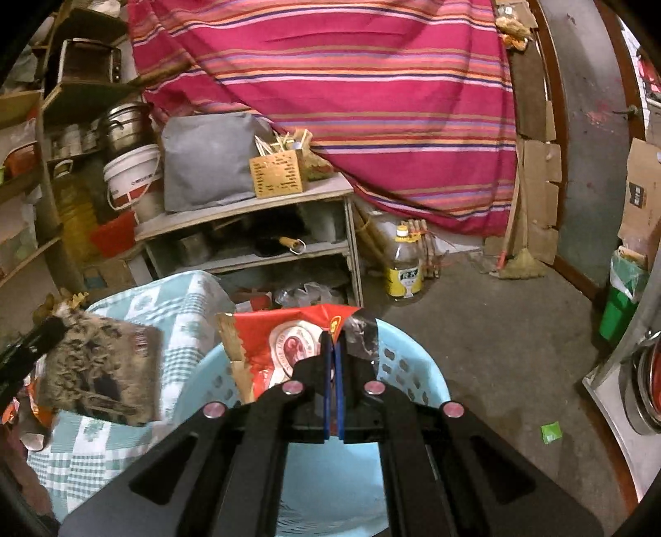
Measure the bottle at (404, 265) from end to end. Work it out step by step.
Real size: about 32.5 cm
Opposite edges: (404, 225), (404, 302)
Size in the image = 302 - 225 = 77 px
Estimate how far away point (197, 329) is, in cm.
33.5
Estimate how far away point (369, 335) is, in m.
0.126
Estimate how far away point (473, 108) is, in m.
0.879
